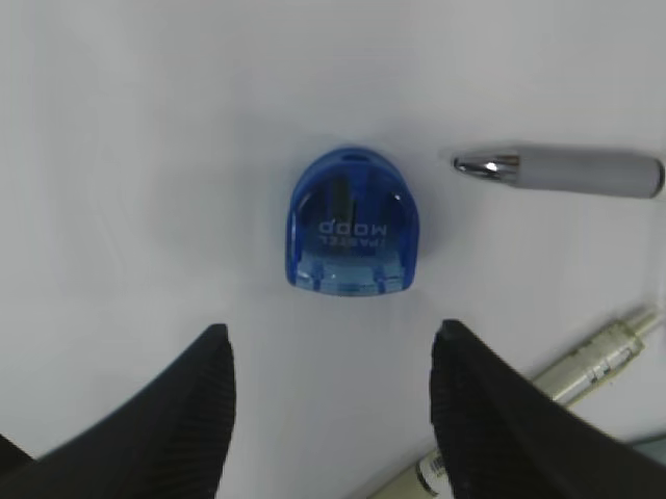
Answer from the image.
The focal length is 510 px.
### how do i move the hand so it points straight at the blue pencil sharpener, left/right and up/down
right 0.7cm; up 1.8cm

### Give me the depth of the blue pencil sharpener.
13.4cm

